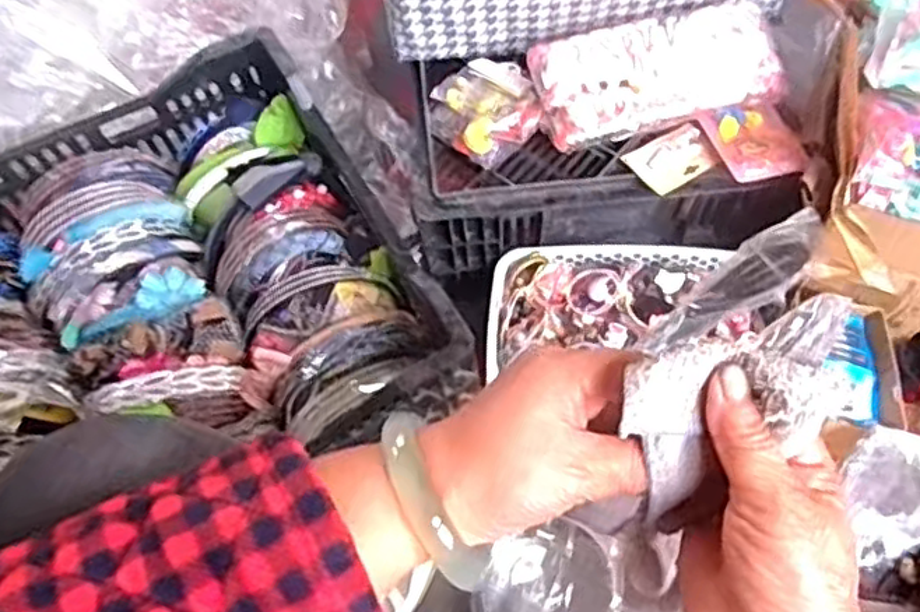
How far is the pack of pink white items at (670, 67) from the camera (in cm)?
77.5
